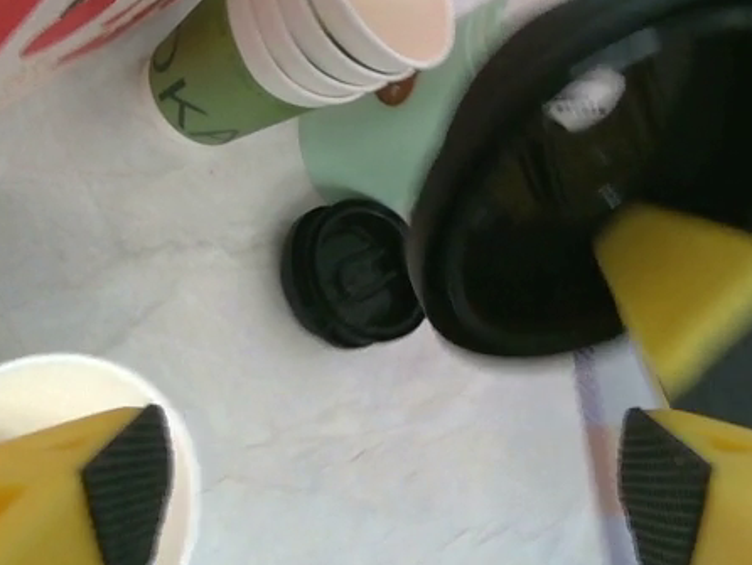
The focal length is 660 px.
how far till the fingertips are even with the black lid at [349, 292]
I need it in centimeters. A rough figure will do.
27 centimeters.
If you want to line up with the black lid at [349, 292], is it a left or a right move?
Left.
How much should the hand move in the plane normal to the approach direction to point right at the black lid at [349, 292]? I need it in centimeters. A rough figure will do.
2 centimeters to the left; 16 centimeters down.
